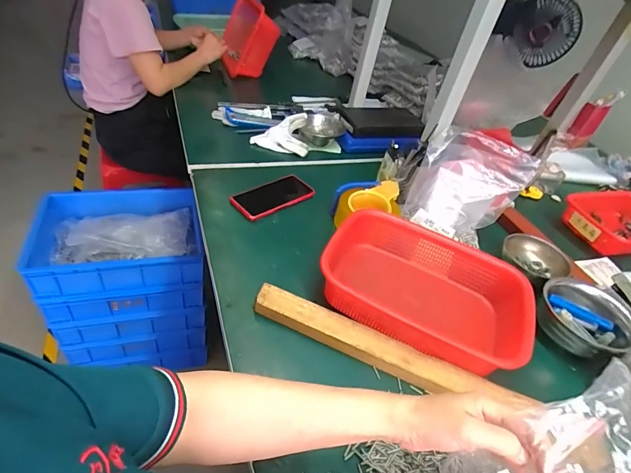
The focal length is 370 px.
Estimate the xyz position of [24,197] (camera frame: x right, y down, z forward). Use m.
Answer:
(-1.530, -0.205, 1.798)

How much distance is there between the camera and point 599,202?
2.876ft

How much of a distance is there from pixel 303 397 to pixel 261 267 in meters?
0.29

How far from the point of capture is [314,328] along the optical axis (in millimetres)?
507

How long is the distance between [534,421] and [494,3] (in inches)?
23.00

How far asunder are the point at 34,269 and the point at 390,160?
0.79 meters

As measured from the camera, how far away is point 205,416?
0.31 meters

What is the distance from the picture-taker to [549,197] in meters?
0.91

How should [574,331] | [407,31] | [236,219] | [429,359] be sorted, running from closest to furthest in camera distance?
[429,359]
[574,331]
[236,219]
[407,31]

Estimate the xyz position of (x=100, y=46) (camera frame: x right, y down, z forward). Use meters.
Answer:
(-0.606, -0.535, 0.984)

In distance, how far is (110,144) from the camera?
3.765ft

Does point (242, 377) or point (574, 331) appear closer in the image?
point (242, 377)

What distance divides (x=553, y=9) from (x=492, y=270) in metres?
0.65

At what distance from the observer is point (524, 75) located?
94.3cm

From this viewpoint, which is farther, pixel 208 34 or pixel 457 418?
pixel 208 34

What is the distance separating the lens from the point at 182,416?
0.30 meters

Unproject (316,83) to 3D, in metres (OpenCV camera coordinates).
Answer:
(-0.006, -0.555, 1.351)

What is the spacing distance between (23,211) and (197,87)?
1350mm

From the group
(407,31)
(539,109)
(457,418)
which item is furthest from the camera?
(407,31)

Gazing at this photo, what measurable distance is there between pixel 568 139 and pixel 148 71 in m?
1.05

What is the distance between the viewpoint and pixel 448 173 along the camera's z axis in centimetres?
70.4

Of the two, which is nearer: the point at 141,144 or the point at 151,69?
the point at 151,69

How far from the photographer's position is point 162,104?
106.0 cm
